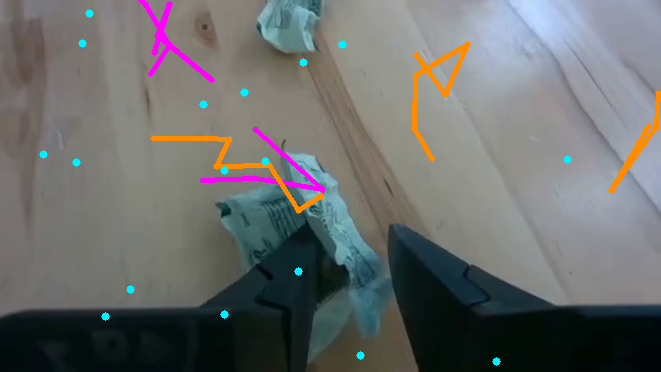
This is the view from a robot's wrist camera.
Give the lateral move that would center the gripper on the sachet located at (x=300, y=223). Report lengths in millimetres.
The TCP must translate sideways to align with the sachet located at (x=300, y=223), by 19 mm left.
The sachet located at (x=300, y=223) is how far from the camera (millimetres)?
From where the picture was taken, the sachet located at (x=300, y=223) is about 101 mm away.
